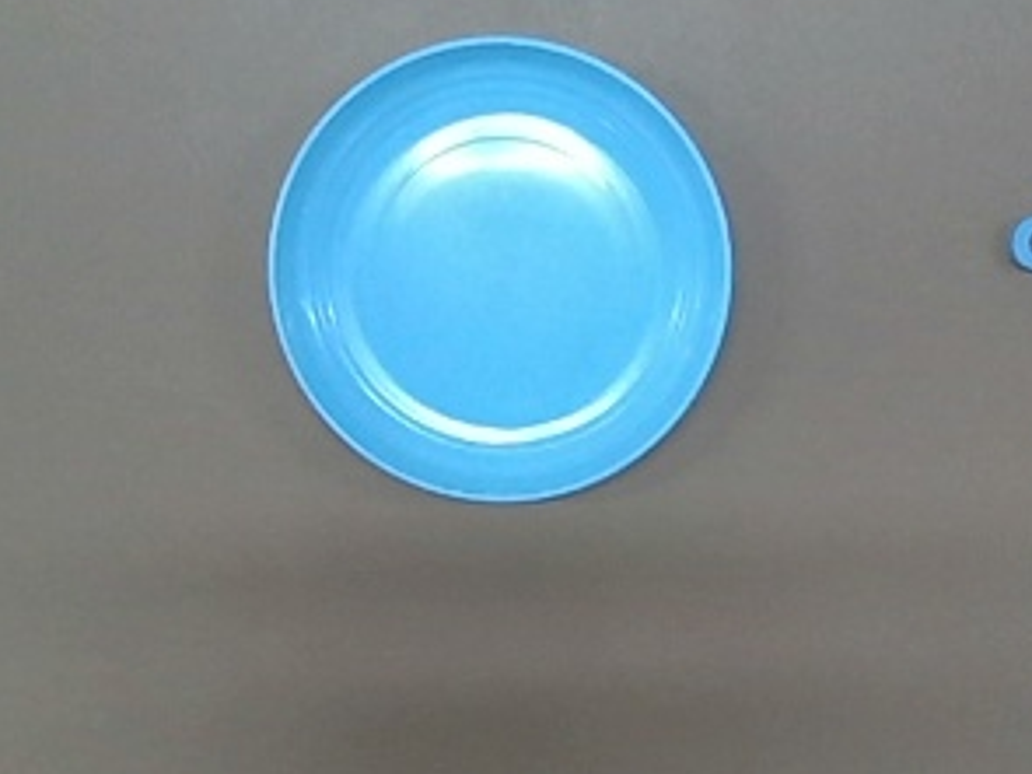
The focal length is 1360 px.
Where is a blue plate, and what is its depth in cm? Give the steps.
Position in the image: (498, 232)
Edge pixels: (500, 40), (500, 499)
Span in the image = 499 - 40 = 459 px
Real span ≈ 19.5 cm
Distance = focal length · real span / span in the image = 1360 · 19.5 / 459 = 57.8 cm
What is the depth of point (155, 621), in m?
0.62
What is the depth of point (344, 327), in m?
0.59
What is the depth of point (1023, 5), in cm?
58.7
